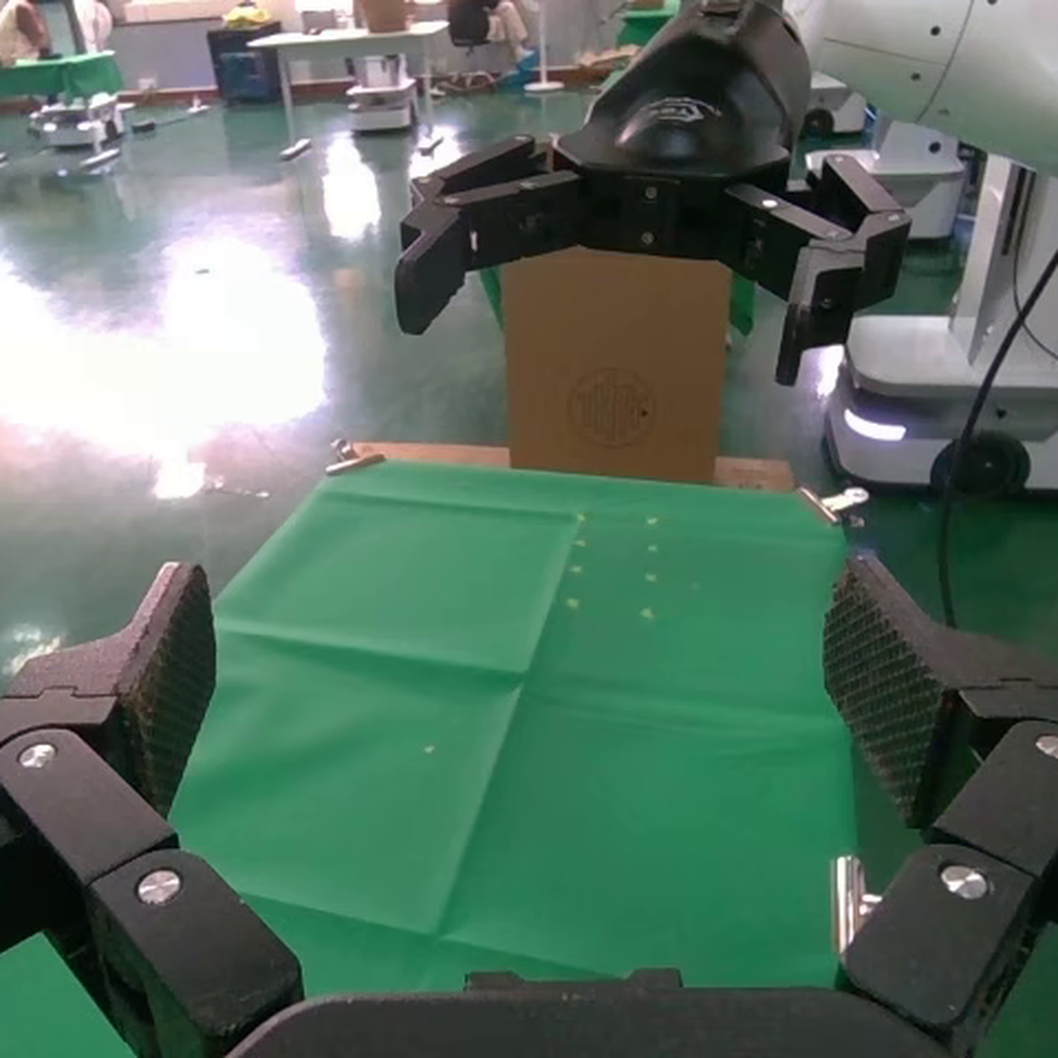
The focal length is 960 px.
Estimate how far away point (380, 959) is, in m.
0.615
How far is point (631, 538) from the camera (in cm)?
101.7
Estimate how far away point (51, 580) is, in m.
2.272
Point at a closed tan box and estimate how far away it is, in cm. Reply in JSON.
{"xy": [616, 364], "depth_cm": 175.0}
